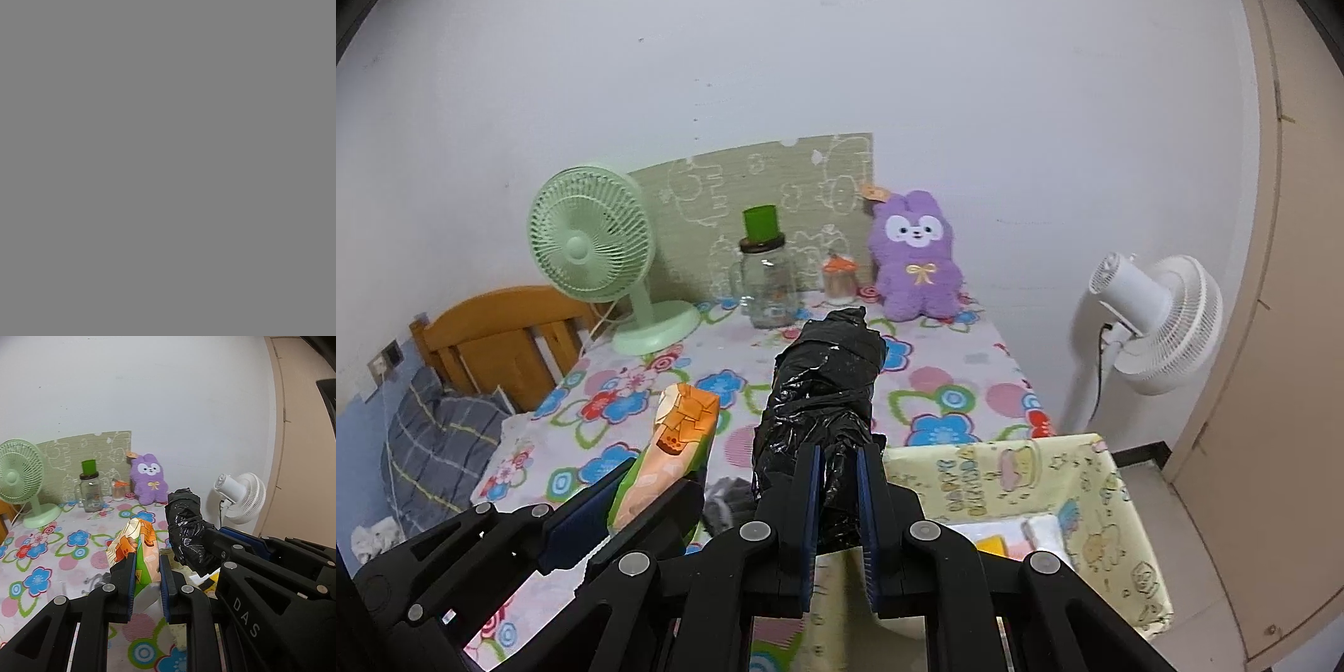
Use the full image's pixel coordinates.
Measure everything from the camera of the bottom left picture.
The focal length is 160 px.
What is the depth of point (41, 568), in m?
0.324
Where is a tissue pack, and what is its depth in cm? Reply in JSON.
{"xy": [137, 545], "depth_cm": 11.9}
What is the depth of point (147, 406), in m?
0.557
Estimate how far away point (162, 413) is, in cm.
59.0
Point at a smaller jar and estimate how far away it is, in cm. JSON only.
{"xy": [120, 490], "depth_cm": 62.8}
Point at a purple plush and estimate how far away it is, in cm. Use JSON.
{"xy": [150, 479], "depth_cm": 59.8}
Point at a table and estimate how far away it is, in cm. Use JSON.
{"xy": [46, 556], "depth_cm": 36.6}
